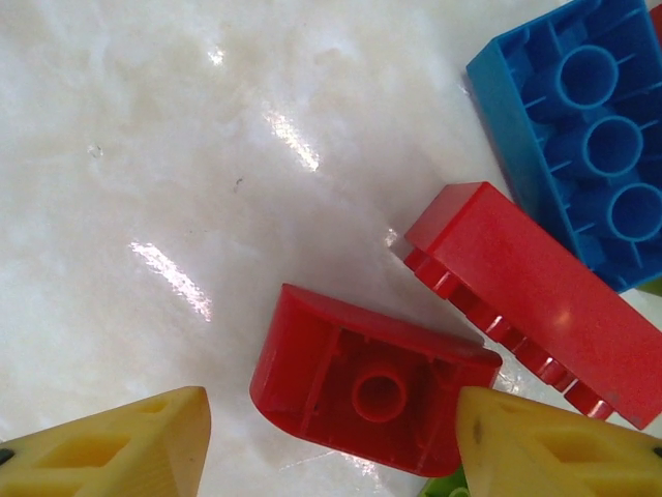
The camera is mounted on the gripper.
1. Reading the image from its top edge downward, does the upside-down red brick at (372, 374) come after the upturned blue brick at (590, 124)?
Yes
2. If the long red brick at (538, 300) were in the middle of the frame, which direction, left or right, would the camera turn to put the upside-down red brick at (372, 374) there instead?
Left
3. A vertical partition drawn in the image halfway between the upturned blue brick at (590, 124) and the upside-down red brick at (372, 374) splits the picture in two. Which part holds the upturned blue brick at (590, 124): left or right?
Right
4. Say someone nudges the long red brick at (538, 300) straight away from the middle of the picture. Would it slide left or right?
Right
